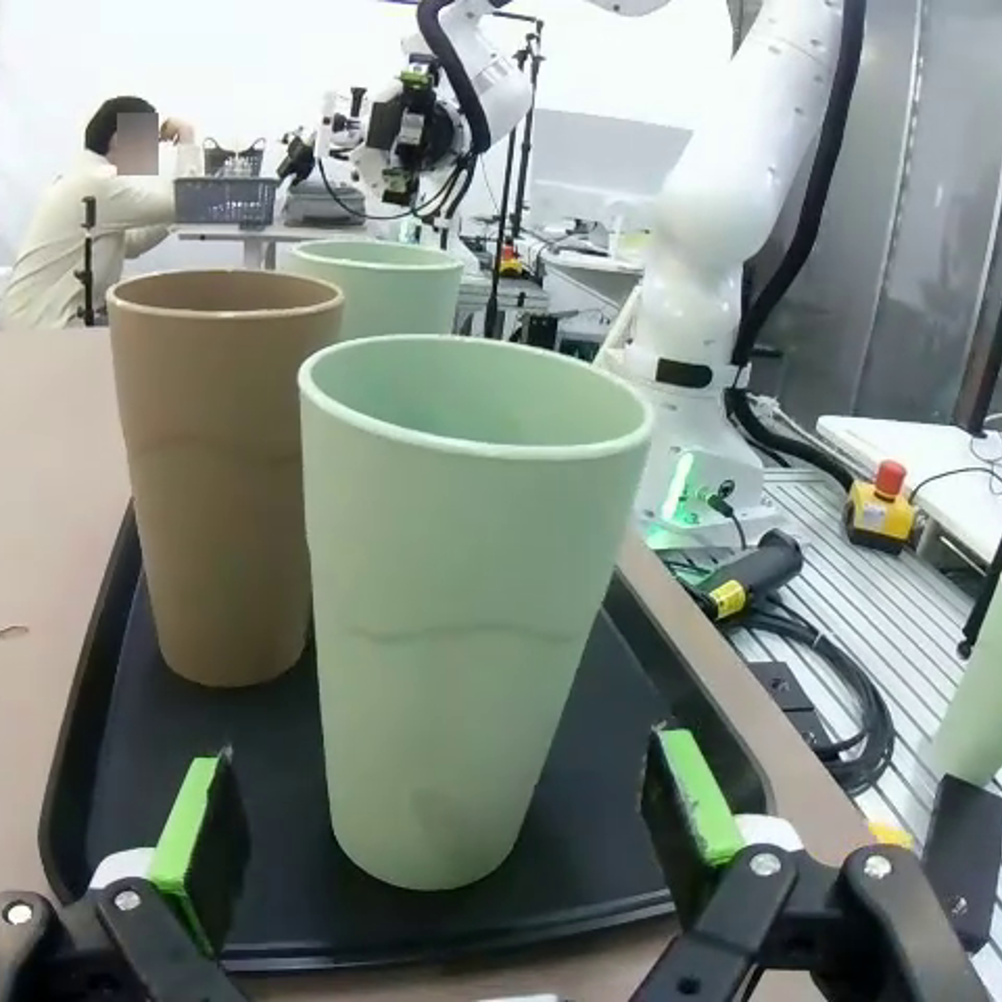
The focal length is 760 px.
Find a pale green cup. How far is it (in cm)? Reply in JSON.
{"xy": [474, 464], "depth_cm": 14.5}
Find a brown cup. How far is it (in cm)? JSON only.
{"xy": [209, 345], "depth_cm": 21.9}
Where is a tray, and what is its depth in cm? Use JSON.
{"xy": [581, 875], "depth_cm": 23.3}
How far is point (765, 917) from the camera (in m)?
0.084
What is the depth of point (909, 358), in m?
2.642
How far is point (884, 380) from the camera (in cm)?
278.9
